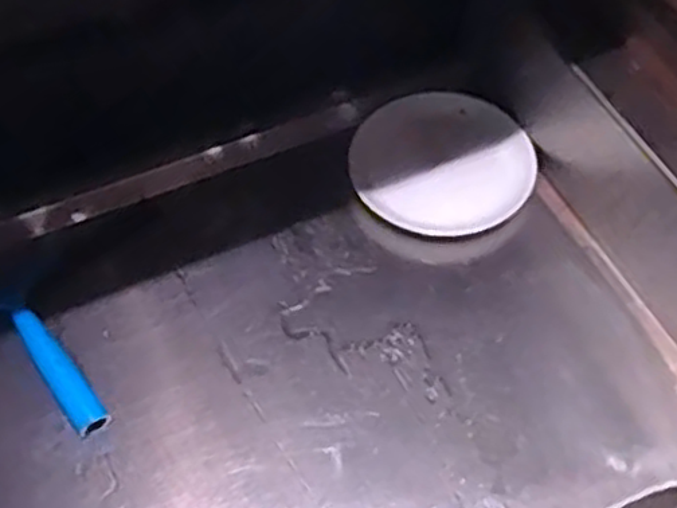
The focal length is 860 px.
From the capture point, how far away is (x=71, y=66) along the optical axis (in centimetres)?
62.6

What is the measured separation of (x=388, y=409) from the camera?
0.611 m

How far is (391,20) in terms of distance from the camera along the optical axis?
2.446ft

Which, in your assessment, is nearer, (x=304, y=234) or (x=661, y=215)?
(x=661, y=215)

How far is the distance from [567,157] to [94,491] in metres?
0.441

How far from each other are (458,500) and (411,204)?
0.241m

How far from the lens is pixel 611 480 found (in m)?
0.579

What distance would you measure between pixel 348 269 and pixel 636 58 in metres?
0.250

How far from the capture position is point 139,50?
0.643 m

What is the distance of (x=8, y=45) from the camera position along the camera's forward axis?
1.930 ft

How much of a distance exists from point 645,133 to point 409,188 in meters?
0.179

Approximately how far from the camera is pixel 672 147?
615 millimetres

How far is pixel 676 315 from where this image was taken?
2.043 ft

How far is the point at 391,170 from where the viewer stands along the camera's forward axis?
718 millimetres

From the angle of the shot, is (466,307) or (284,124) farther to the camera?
(284,124)

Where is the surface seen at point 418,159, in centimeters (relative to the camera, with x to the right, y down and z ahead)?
(6.5, -7.7, 72.5)

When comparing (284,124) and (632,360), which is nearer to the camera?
(632,360)

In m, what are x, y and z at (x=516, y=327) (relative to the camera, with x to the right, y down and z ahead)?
(0.131, 0.055, 0.650)

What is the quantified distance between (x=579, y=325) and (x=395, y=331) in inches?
5.28

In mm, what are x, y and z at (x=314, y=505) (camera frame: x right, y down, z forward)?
(-15, 168, 567)

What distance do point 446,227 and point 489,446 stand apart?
0.603 feet

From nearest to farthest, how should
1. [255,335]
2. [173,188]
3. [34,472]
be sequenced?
[34,472] < [255,335] < [173,188]

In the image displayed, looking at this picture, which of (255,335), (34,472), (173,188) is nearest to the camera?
(34,472)
